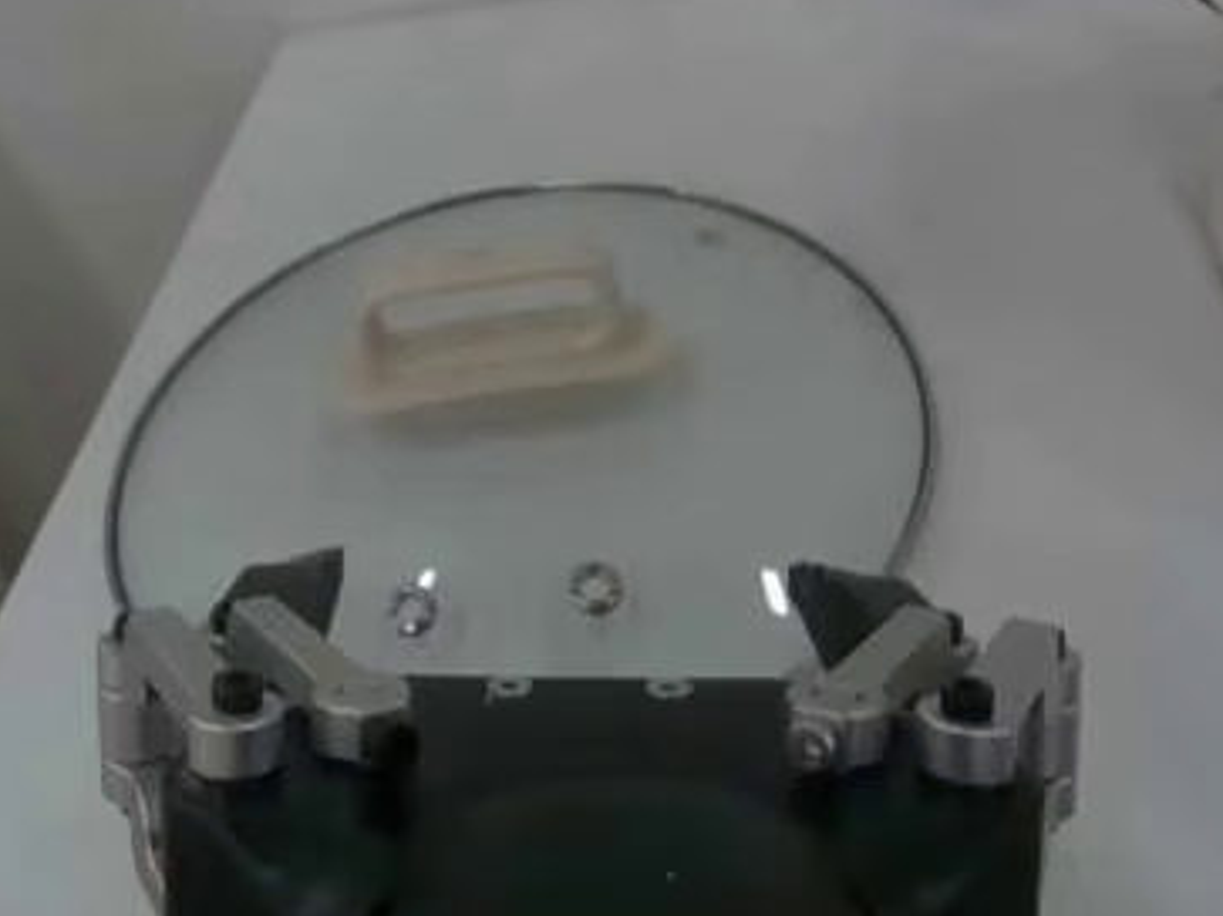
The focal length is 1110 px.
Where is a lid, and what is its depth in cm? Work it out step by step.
Pixel: (560, 399)
Endpoints: (133, 431), (931, 431)
Size in pixels = 931 − 133 = 798 px
Real size ≈ 28.2 cm
Distance from the camera = focal length × real size / size in pixels = 1110 × 28.2 / 798 = 39.2 cm
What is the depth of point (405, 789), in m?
0.144
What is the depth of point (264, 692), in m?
0.159
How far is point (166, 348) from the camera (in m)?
0.454
